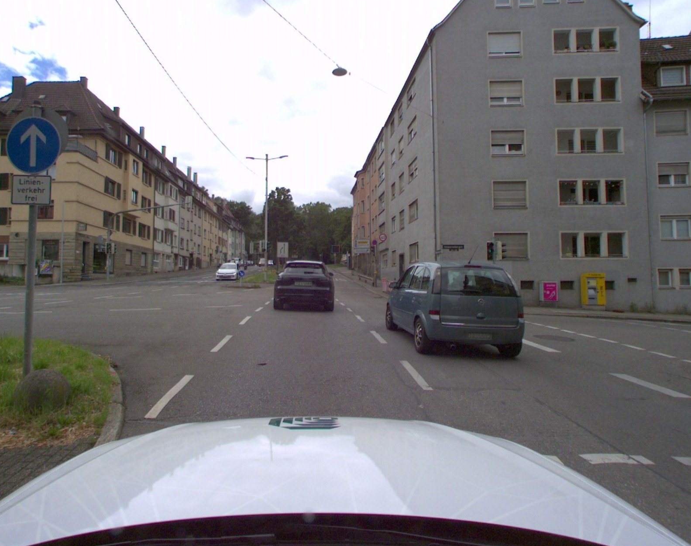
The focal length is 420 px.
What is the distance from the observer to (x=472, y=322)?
6.40m

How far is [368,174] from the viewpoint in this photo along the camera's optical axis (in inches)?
1937

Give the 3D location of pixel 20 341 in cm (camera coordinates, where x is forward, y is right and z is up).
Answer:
(608, -508, -105)

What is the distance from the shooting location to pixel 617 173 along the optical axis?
76.6 ft

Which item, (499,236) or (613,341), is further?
(499,236)

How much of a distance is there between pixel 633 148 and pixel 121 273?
39936mm

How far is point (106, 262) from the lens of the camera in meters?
30.9

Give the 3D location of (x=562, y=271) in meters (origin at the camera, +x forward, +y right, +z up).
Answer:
(23.08, 10.83, 0.12)

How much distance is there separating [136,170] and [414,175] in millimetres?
29233

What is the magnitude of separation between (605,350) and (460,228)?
48.5ft

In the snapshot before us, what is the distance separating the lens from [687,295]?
2343cm

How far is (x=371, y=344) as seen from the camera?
315 inches

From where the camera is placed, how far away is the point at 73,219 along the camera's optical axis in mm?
30320

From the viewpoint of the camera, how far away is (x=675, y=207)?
2354 centimetres

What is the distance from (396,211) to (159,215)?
102 ft

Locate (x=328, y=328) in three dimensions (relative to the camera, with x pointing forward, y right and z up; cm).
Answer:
(969, -46, -124)

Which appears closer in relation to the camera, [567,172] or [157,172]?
[567,172]

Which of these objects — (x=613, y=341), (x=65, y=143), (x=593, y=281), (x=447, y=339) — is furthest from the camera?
(x=593, y=281)

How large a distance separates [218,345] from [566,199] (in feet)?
75.4

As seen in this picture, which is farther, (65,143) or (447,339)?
(447,339)

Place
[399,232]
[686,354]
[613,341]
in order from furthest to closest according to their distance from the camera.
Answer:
[399,232] > [613,341] > [686,354]

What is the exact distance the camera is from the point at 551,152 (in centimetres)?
2318

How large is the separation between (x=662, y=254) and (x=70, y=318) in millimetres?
26536
